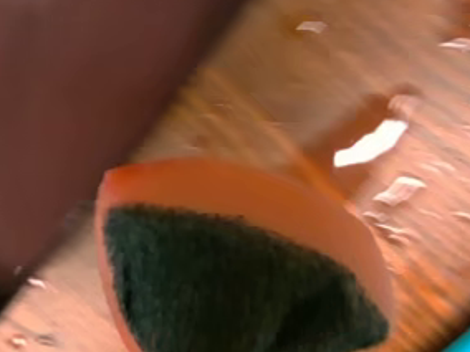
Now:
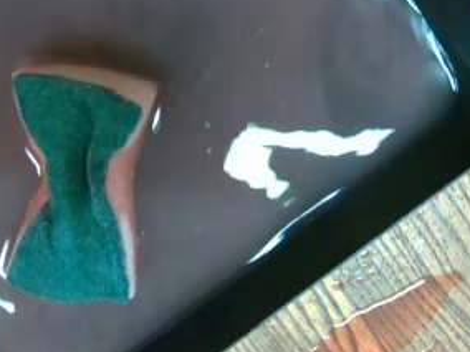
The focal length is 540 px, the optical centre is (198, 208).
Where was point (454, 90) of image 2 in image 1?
out of view
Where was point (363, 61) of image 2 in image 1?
out of view
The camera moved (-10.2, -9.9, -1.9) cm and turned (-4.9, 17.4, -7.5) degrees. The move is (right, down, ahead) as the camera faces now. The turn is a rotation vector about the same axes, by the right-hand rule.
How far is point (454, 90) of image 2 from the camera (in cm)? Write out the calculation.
Match in image 1: out of view, so can't triangulate
Depth ≈ 23.0 cm
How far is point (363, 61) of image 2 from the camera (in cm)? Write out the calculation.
Match in image 1: out of view, so can't triangulate
Depth ≈ 22.4 cm
